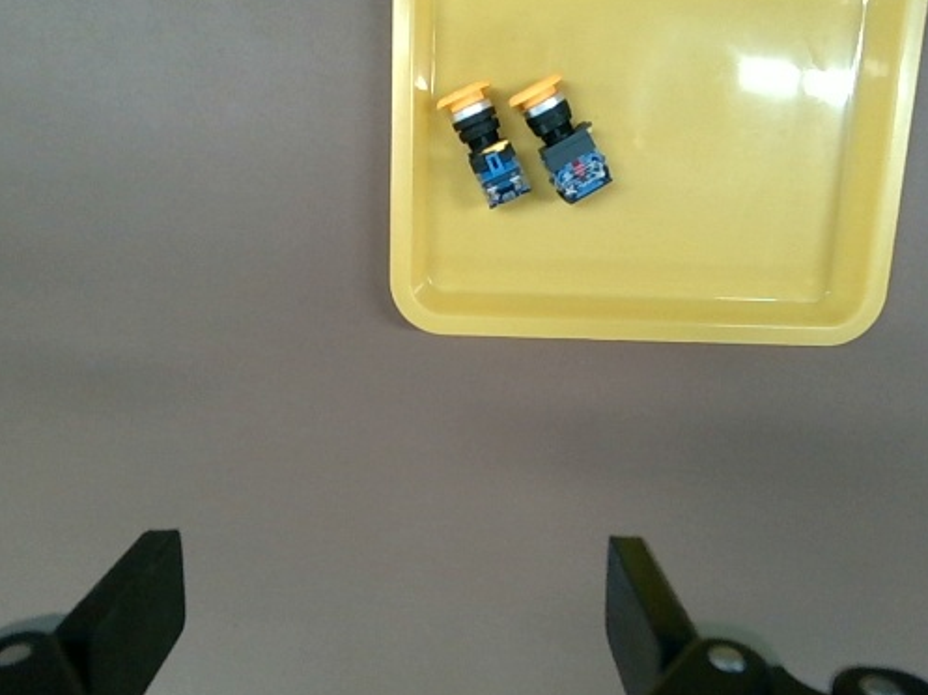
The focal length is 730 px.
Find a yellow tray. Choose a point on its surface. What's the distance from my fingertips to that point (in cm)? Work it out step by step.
Where the fingertips would meet: pixel (401, 552), depth ≈ 16.4 cm
Yellow tray: pixel (660, 314), depth ≈ 49.4 cm
Forward = object depth - fingertip depth = 49.4 - 16.4 = 33.0 cm
Right of the fingertips ≈ 15.5 cm
Down from the fingertips ≈ -4.2 cm
Total distance = √(forward² + right² + down²) = √(33.0² + 15.5² + (-4.2)²) = 36.7 cm
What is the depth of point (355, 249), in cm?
51.0
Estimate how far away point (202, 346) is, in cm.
52.6
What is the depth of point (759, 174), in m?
0.49
